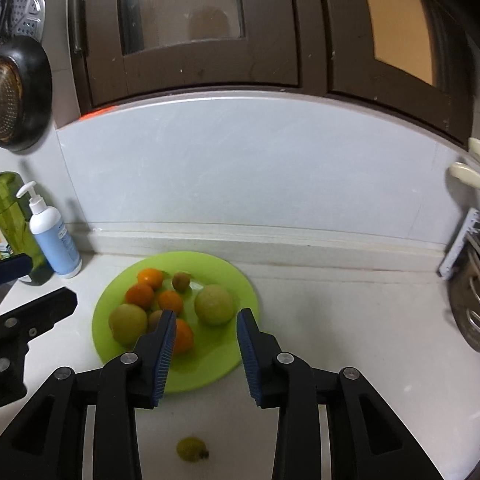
(1) I'm curious, is the yellow-green fruit @ (x=214, y=302) wider than 1 inch?
A. No
B. Yes
Solution: B. Yes
(2) In which direction, left or right, would the green soap bottle need to slide to be horizontally centred in this wrist-camera image?
A. right
B. left
Solution: A. right
(3) If the green soap bottle were slid to the green plate @ (x=214, y=355), which way would it move in the image, down or up?
A. up
B. down
Solution: B. down
(4) In camera terms, the target is the green soap bottle @ (x=15, y=232): what left/right, up/down and forward/back move should the yellow-green fruit @ (x=214, y=302) make to get there?
A. right by 13.0 inches, down by 3.6 inches and forward by 1.0 inches
B. right by 13.0 inches, up by 3.6 inches and forward by 1.0 inches
C. left by 13.0 inches, up by 3.6 inches and forward by 1.0 inches
D. left by 13.0 inches, down by 3.6 inches and forward by 1.0 inches
Solution: C. left by 13.0 inches, up by 3.6 inches and forward by 1.0 inches
(5) From the viewpoint of the camera, is the green soap bottle to the right or left of the green plate @ (x=214, y=355)?
A. left
B. right
Solution: A. left
